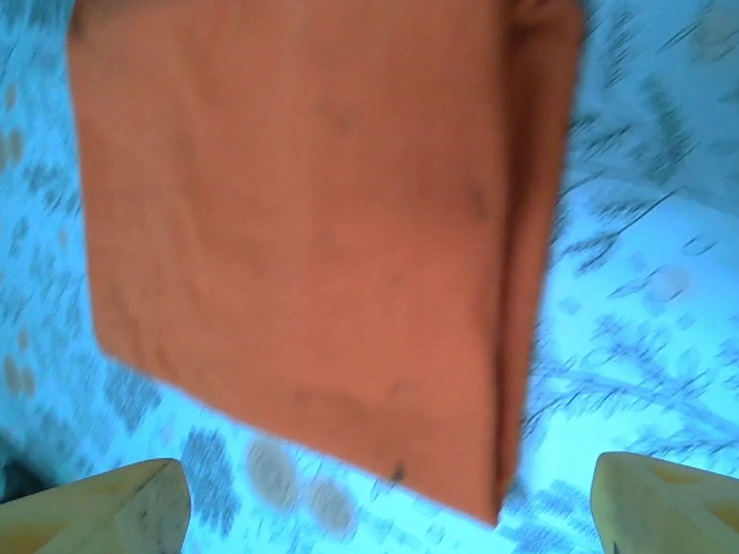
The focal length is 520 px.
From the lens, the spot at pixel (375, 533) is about 8.6 inches away.
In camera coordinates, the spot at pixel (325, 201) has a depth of 8.2 inches.
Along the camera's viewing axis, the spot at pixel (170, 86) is 10.2 inches out.
